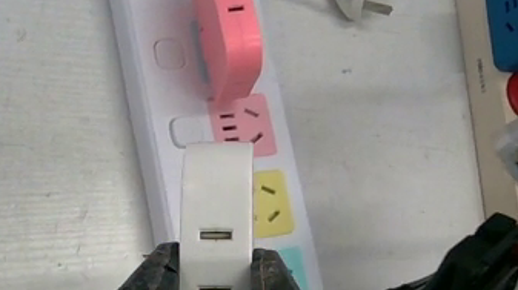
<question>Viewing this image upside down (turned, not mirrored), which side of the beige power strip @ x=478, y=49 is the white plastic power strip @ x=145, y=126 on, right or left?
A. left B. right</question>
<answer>B</answer>
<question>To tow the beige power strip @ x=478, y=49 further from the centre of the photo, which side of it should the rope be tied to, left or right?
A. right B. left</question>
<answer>A</answer>
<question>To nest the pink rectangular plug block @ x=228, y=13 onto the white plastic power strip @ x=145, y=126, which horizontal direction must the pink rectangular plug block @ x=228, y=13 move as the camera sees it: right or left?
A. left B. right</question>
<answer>A</answer>
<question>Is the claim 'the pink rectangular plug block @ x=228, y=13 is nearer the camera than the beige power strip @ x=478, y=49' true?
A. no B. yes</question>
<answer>B</answer>
